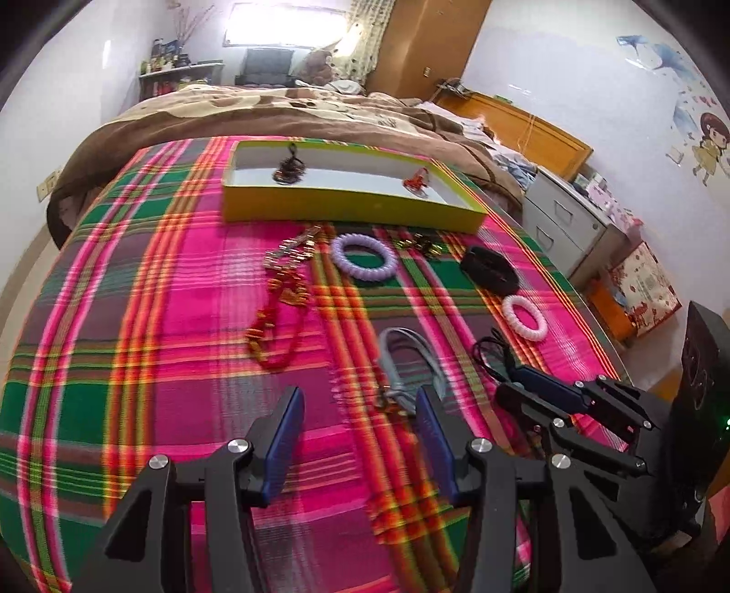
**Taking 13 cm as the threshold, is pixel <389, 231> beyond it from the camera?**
yes

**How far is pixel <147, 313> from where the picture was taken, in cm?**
About 13.5 cm from the camera.

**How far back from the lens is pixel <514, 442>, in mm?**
Around 143 mm.

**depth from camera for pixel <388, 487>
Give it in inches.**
About 4.5 in from the camera.

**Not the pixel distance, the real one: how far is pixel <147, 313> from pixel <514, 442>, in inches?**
Estimated: 9.5 in.

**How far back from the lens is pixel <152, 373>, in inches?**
4.5 in.

